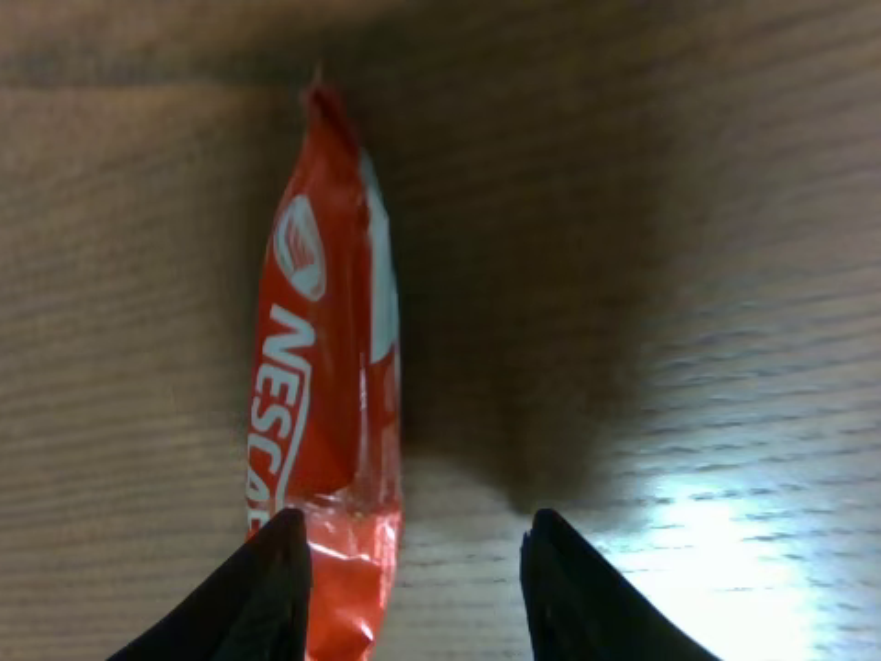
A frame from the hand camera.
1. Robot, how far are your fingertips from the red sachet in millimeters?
31 mm
